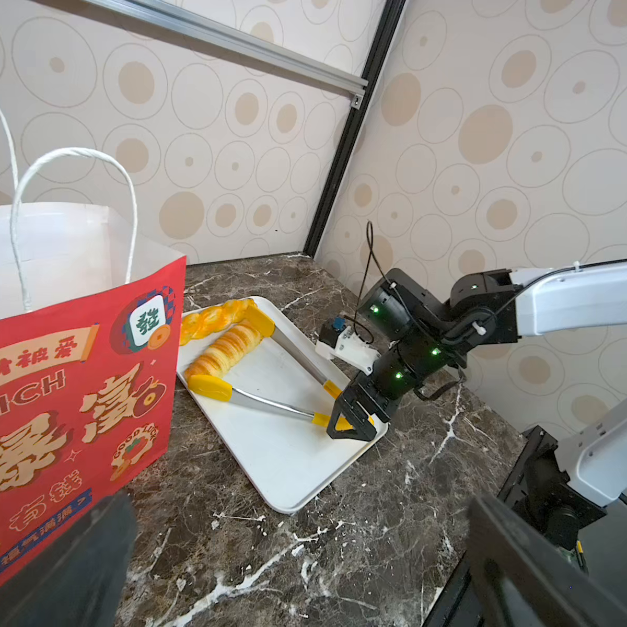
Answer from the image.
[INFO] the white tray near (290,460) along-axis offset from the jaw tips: 296 mm.
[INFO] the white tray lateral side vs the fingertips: Left.
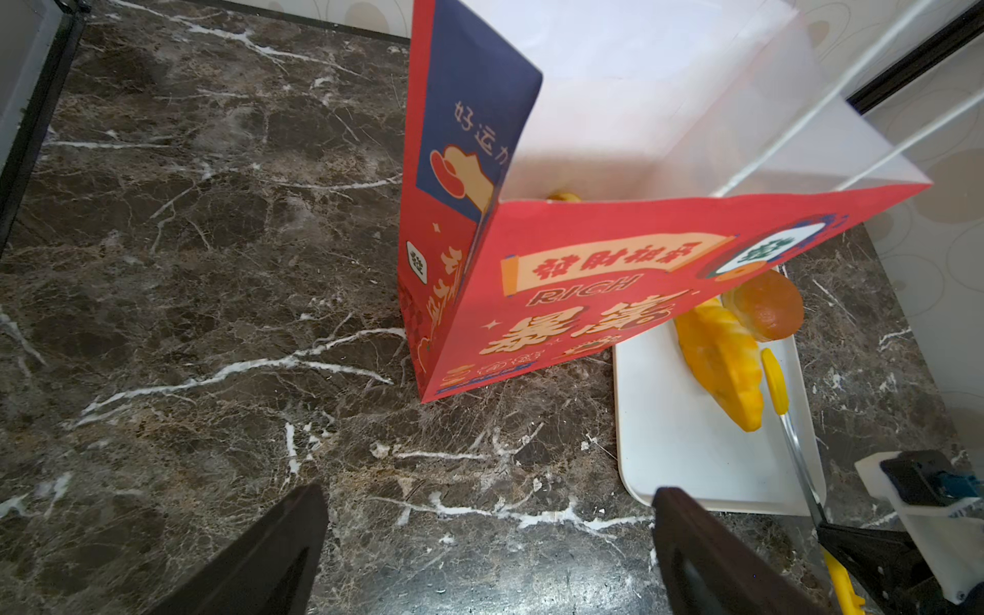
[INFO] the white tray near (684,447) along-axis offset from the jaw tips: 211 mm.
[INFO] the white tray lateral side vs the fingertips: Right.
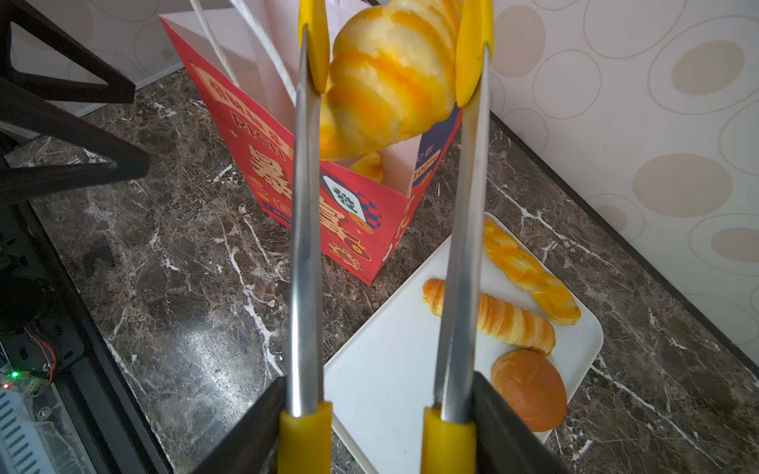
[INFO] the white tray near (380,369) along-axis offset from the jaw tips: 192 mm.
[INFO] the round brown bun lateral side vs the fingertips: Right.
